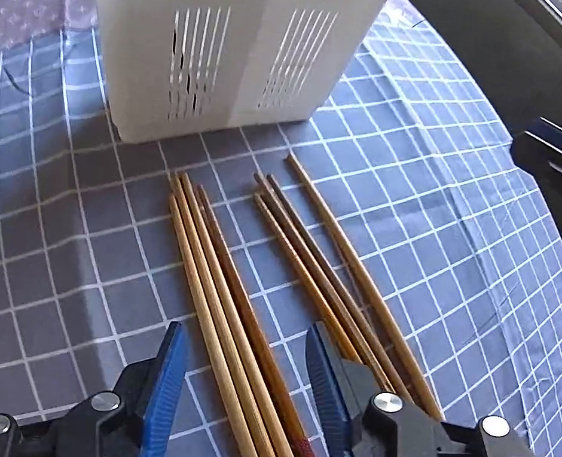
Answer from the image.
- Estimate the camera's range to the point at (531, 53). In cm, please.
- 54.9 cm
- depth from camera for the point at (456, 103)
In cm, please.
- 32.2 cm
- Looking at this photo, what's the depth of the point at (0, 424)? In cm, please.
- 5.3 cm
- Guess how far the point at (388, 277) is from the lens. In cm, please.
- 21.9 cm
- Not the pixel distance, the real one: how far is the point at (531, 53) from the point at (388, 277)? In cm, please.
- 67.1 cm
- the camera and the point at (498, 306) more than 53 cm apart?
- nope
